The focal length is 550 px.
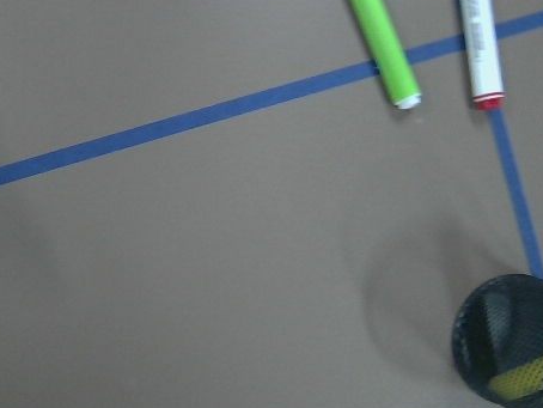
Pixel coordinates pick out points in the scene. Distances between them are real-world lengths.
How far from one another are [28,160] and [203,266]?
119 mm

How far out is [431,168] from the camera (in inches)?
14.04

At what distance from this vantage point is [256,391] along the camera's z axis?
1.093 ft

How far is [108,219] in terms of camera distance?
1.046 feet

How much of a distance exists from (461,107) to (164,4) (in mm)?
194

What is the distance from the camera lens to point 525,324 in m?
0.325

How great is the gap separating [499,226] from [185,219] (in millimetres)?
199

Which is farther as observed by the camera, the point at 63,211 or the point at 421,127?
the point at 421,127

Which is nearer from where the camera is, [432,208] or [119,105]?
[119,105]

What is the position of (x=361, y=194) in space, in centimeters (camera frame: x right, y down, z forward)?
(5.5, -0.6, 34.8)

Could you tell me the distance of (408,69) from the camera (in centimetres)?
34.4

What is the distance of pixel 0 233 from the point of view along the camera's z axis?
307 millimetres

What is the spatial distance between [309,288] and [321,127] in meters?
0.099

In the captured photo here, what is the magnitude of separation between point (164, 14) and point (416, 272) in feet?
0.720

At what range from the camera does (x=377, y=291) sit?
0.348 meters

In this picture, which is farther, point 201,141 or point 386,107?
point 386,107

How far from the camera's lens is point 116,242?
0.320 metres

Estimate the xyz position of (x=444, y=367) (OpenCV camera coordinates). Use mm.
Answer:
(108, 103, 355)

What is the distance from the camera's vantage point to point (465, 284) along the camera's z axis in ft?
1.179

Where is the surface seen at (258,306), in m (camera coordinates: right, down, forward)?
(-0.008, 0.062, 0.334)

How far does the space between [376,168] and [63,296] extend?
20.3 centimetres
